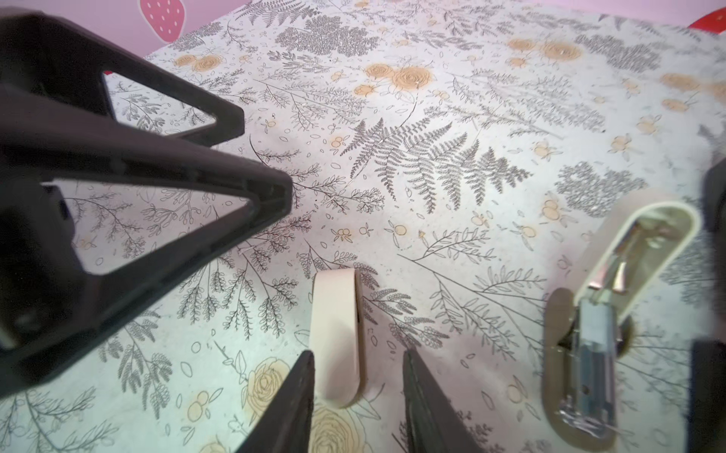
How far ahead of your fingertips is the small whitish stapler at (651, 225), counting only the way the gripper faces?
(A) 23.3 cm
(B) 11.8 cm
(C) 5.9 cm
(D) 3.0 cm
D
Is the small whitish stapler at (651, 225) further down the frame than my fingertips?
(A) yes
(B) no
B
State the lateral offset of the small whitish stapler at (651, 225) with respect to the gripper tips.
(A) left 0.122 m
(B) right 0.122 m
B
